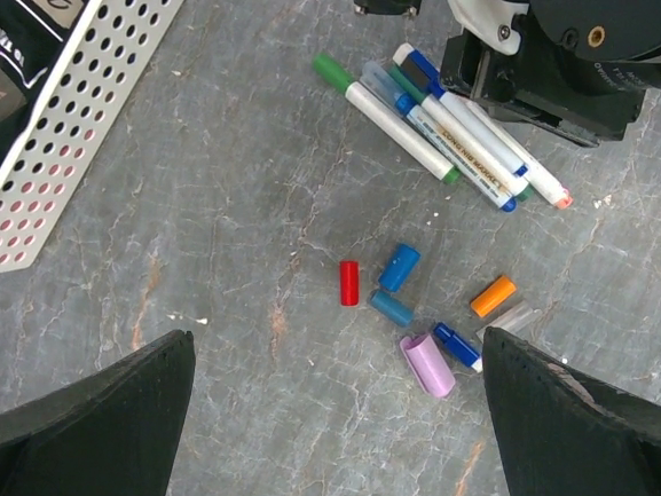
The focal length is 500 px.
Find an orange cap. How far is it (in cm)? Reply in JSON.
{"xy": [501, 289], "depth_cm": 32.8}
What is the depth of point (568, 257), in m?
0.327
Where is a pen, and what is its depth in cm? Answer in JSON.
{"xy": [329, 69], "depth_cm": 32.3}
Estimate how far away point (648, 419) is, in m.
0.080
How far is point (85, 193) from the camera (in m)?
0.367
